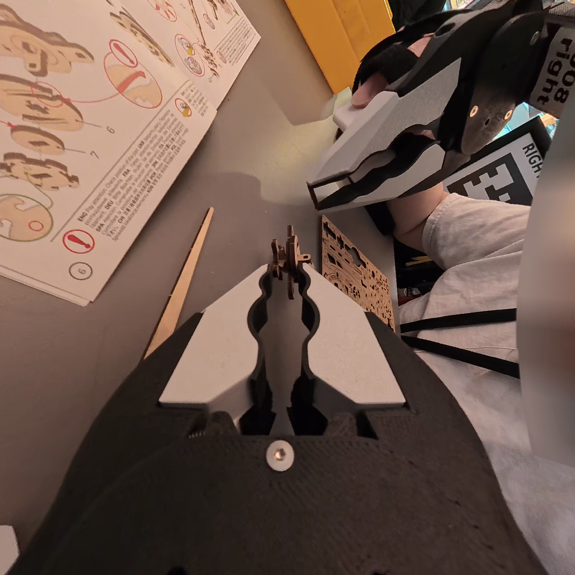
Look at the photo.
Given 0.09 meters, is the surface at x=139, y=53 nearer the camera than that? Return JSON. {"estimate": false}
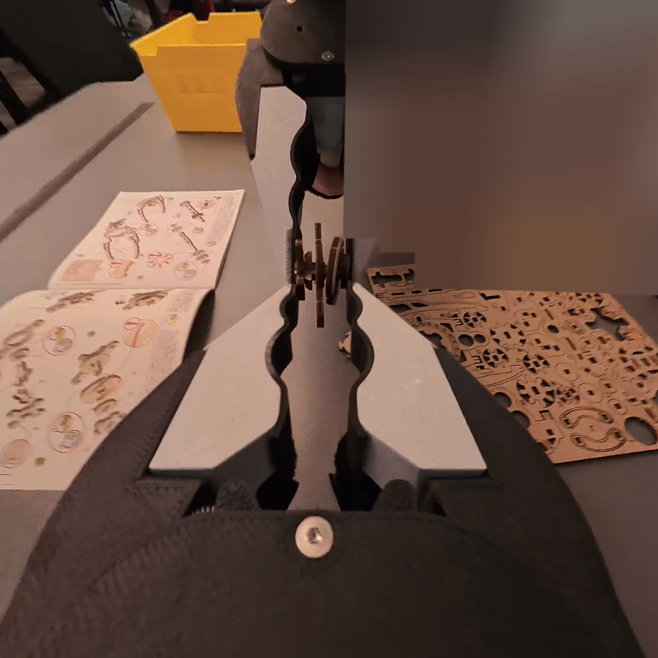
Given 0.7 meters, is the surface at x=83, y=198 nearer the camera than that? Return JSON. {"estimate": true}
